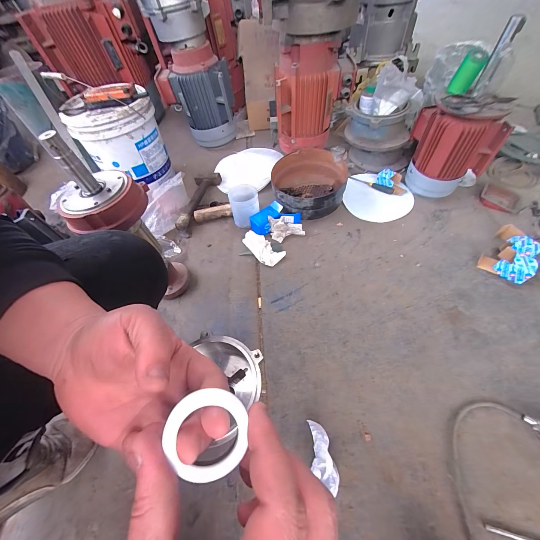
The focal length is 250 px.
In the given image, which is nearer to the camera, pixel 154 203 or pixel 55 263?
pixel 55 263

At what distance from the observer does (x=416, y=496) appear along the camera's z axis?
46.1 centimetres

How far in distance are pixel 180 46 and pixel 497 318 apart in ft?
4.281

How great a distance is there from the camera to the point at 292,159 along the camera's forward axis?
93.3cm

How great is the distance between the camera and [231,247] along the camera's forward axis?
827 millimetres

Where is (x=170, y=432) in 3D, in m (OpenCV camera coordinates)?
(-0.054, 0.089, 0.139)

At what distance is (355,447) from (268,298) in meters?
0.385

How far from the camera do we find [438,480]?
469 millimetres

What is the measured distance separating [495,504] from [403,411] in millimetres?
184

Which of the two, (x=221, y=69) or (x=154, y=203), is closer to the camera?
(x=154, y=203)

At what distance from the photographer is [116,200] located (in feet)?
1.580

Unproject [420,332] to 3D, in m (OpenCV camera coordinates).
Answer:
(0.375, 0.157, 0.633)

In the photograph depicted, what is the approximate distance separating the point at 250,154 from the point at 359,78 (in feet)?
2.255

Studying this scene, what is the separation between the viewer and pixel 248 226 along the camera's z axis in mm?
863

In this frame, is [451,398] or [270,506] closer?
[270,506]

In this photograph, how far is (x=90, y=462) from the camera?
0.534 metres

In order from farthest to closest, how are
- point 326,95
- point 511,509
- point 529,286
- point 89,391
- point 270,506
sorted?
point 326,95, point 529,286, point 511,509, point 89,391, point 270,506

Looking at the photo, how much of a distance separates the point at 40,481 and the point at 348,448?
1.917 feet

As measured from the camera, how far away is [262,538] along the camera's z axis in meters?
0.105

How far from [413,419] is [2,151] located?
6.195ft

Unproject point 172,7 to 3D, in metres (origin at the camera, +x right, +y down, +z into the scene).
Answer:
(-0.319, -0.862, 0.831)

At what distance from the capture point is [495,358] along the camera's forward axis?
58.7cm

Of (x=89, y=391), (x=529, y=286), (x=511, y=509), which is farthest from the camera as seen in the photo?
(x=529, y=286)
